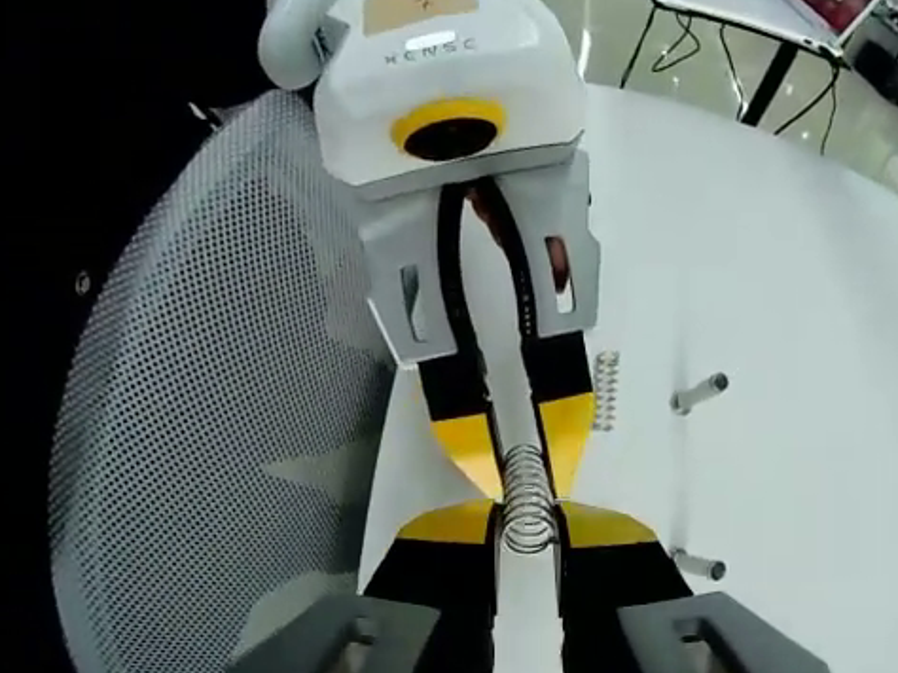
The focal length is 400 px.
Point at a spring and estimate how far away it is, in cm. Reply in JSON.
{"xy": [605, 372], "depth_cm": 28.0}
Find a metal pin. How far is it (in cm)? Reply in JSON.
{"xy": [686, 399], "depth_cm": 25.7}
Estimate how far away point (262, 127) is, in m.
0.163
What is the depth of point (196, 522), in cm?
15.0
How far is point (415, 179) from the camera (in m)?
0.112
